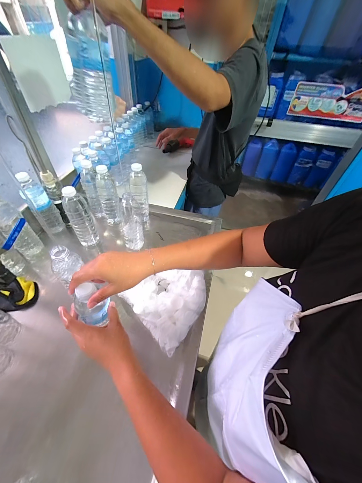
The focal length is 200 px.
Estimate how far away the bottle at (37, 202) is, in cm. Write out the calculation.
Edges: (18, 172), (61, 231)
Real span ≈ 22.7 cm
Span in pixels = √((61 − 18)² + (231 − 172)²) = 73 px
Distance from the camera = focal length × real span / span in pixels = 200 × 22.7 / 73 = 62.2 cm
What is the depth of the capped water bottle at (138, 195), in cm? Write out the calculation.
Edges: (140, 163), (145, 228)
Real span ≈ 22.4 cm
Span in pixels = √((145 − 140)² + (228 − 163)²) = 65 px
Distance from the camera = focal length × real span / span in pixels = 200 × 22.4 / 65 = 68.9 cm
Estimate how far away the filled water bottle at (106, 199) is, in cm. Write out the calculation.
Edges: (100, 164), (116, 225)
Real span ≈ 20.7 cm
Span in pixels = √((116 − 100)² + (225 − 164)²) = 63 px
Distance from the camera = focal length × real span / span in pixels = 200 × 20.7 / 63 = 65.7 cm
